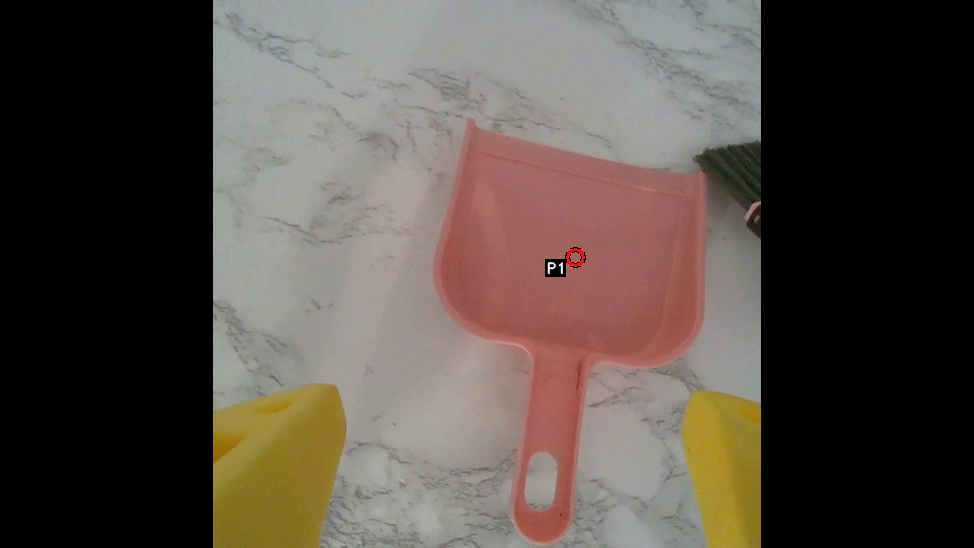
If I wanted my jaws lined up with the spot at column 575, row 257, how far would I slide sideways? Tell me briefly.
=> Probably 3.3 cm to the right.
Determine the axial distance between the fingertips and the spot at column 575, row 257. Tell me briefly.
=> The spot at column 575, row 257: 15.9 cm.
